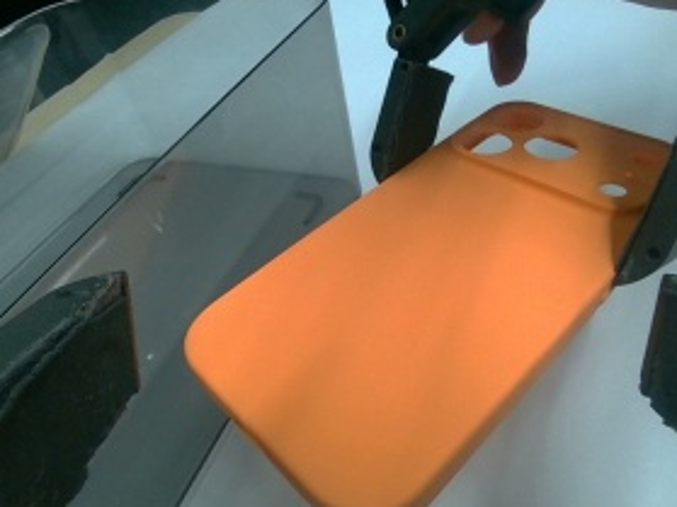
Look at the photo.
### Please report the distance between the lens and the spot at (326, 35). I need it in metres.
0.206 m.

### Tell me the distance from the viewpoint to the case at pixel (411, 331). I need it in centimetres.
12.6 cm.

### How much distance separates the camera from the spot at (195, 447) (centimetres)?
17.8 cm.

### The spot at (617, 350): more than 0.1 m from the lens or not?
Yes.

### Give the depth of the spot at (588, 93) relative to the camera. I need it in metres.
0.304 m.

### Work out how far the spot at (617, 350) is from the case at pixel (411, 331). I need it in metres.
0.103 m.

